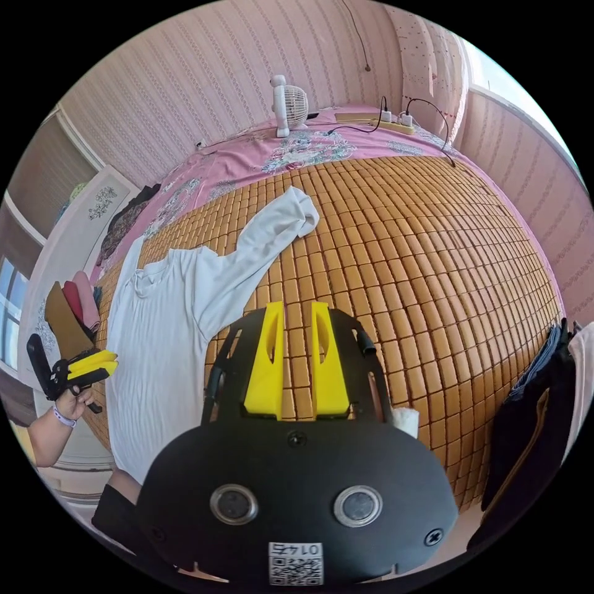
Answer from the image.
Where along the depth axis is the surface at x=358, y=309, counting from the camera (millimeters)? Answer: 227 millimeters
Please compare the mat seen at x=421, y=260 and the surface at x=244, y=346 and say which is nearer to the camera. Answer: the surface at x=244, y=346
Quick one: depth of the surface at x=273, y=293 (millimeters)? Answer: 272 millimeters
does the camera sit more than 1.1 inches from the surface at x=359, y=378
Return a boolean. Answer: true
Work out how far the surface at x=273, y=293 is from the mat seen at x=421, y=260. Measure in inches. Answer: 9.5 inches
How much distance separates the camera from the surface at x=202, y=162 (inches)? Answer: 28.9 inches
